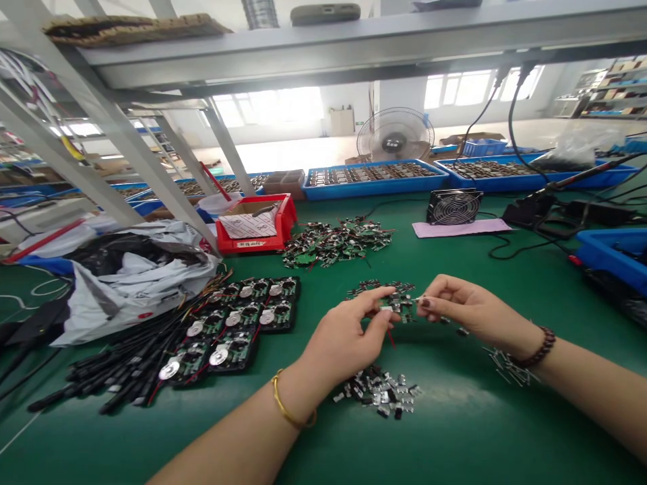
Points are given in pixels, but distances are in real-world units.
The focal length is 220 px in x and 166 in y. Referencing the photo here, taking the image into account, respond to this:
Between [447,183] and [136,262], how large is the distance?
0.976m

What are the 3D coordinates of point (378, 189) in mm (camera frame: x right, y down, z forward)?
(210, -272, 811)

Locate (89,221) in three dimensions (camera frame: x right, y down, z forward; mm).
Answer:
(-659, -80, 670)

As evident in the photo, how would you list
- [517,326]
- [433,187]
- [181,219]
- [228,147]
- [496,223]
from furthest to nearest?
[433,187]
[228,147]
[496,223]
[181,219]
[517,326]

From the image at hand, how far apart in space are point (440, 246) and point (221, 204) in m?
0.664

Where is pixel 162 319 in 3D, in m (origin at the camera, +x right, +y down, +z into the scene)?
(-0.283, 0.180, 0.414)

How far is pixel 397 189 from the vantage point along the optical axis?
80.5 cm

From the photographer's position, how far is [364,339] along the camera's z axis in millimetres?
221

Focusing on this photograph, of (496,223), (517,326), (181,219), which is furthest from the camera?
(496,223)

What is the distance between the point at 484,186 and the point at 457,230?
367 millimetres

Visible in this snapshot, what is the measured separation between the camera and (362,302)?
9.74 inches

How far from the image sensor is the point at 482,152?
2894mm

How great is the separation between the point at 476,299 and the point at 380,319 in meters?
0.114

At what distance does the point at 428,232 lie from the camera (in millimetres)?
552

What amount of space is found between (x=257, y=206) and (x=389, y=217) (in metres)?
0.404

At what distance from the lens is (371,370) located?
0.931 ft

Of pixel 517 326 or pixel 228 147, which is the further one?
pixel 228 147

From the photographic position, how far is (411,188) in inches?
31.45

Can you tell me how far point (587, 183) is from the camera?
459mm

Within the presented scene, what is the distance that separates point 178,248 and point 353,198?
63.0cm

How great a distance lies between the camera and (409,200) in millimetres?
782

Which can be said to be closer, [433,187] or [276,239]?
[276,239]
